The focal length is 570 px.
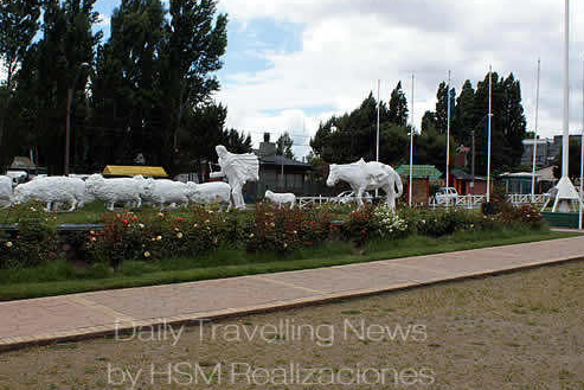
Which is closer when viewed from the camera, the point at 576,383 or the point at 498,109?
the point at 576,383

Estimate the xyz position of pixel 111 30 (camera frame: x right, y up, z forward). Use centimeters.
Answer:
(-1234, 1128, 3811)

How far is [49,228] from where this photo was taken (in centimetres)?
885

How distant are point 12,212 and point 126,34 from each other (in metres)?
30.7

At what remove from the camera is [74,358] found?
17.0 feet

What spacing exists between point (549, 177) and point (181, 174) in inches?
1713

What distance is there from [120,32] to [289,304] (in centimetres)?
3424

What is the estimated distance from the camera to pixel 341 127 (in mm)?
50883

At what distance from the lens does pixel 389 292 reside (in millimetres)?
8807

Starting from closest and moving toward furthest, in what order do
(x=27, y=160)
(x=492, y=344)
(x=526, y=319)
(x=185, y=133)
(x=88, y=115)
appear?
(x=492, y=344) → (x=526, y=319) → (x=88, y=115) → (x=185, y=133) → (x=27, y=160)

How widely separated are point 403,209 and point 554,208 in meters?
10.8

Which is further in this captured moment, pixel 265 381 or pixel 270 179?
pixel 270 179

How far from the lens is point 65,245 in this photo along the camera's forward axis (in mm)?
9085

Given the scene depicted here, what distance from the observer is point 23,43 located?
35388 mm

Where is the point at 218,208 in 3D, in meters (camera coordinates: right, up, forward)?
(-1.75, -0.31, 13.44)

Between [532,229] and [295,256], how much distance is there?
34.7ft

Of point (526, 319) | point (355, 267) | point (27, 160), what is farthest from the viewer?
point (27, 160)

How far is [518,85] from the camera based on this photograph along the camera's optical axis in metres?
63.1

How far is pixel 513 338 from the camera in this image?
6279 mm

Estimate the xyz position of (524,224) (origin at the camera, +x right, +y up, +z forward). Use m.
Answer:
(7.39, -0.94, 18.37)

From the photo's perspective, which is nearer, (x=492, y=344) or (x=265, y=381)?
(x=265, y=381)

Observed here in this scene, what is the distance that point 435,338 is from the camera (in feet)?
20.5

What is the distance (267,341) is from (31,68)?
3390 cm
